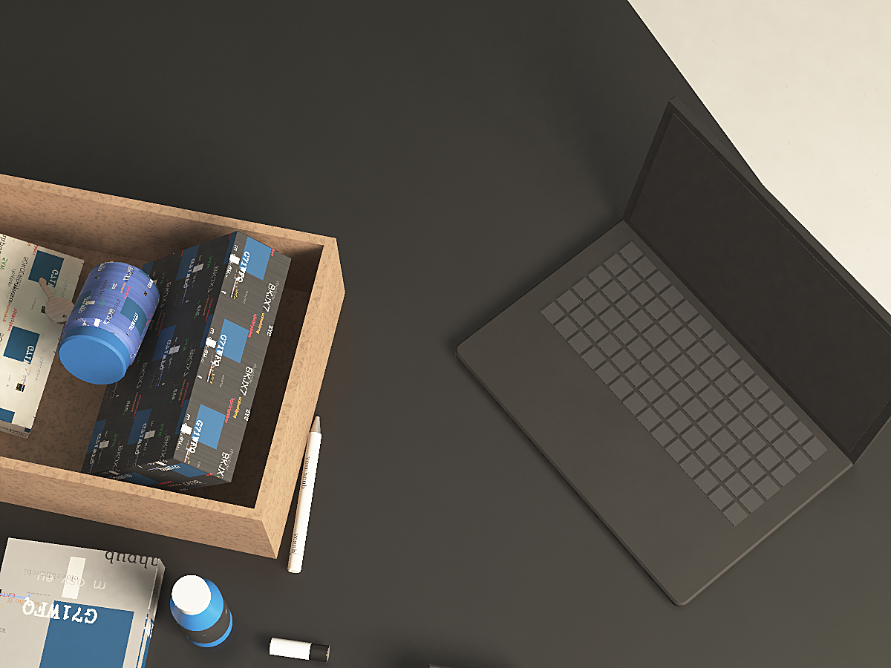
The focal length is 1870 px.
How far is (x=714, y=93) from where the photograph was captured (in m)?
2.73

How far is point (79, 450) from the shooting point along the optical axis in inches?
66.05

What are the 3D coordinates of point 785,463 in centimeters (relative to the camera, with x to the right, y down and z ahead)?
(30.1, 11.5, 165.3)

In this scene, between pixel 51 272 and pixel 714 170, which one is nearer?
pixel 714 170

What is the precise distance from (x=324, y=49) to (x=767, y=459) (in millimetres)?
589

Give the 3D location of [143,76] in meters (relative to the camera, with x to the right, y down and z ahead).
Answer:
(-0.294, -0.251, 1.823)

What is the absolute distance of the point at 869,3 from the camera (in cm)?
278.8

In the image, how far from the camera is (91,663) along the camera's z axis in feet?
5.18

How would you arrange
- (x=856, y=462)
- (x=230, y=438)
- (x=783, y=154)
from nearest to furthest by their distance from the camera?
(x=230, y=438)
(x=856, y=462)
(x=783, y=154)

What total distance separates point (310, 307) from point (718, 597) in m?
0.43

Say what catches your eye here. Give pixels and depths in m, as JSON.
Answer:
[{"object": "jar", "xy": [108, 323], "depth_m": 1.566}, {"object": "bottle", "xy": [200, 611], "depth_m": 1.526}]

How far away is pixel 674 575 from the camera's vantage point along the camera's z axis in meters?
1.62

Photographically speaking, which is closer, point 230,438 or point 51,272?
point 230,438

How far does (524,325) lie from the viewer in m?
1.71

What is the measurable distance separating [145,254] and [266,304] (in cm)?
19.4

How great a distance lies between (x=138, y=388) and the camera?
1608mm

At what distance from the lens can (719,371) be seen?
1.69m

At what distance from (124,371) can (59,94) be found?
0.37 m
